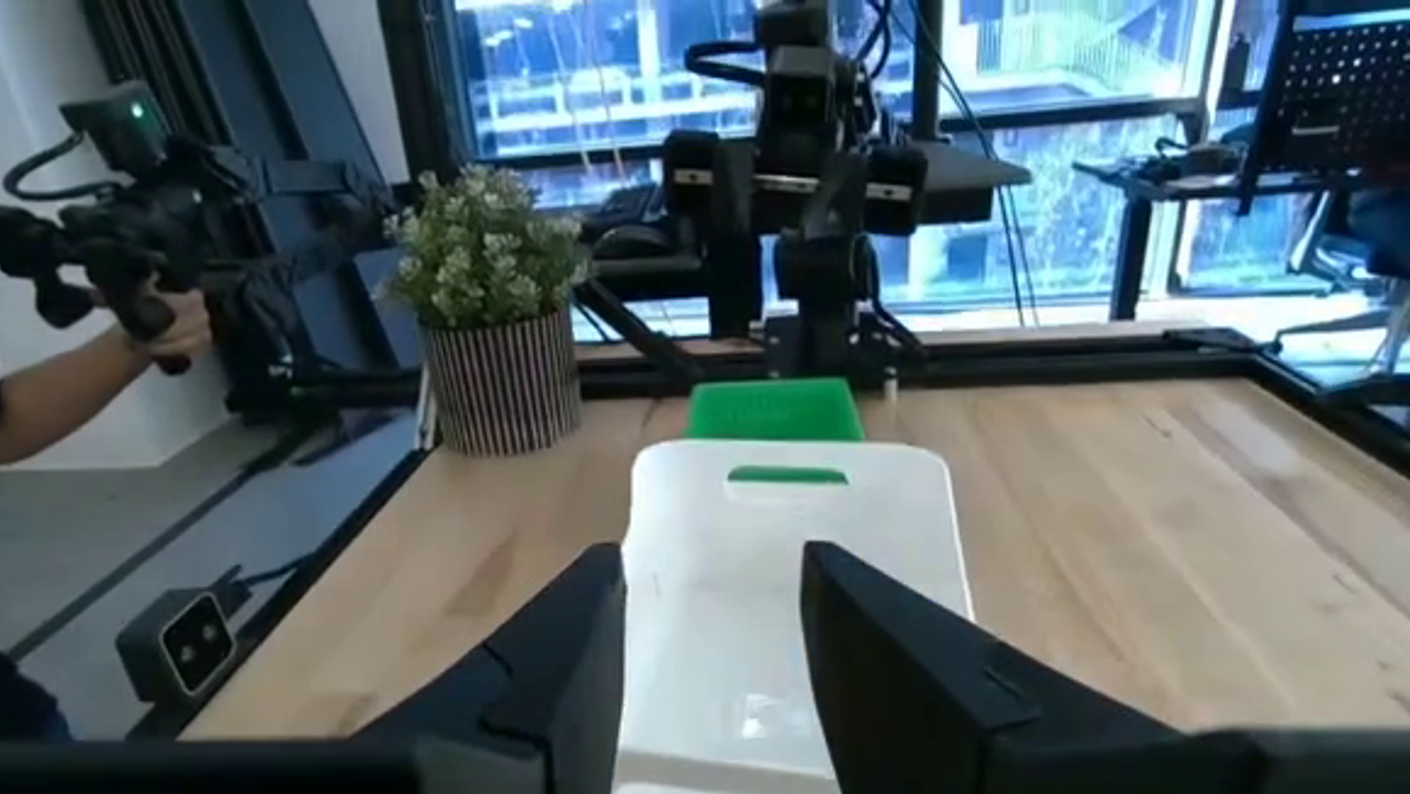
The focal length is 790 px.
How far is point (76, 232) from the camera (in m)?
0.604
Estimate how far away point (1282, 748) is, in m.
0.036
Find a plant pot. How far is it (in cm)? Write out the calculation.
Position in the image: (502, 386)
Edges: (434, 397), (578, 373)
Size in pixels = √((578 - 434)² + (397 - 373)²) = 146 px
Physical size ≈ 12.8 cm
Depth = focal length × physical size / size in pixels = 790 × 12.8 / 146 = 69.3 cm
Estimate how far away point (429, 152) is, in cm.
71.8
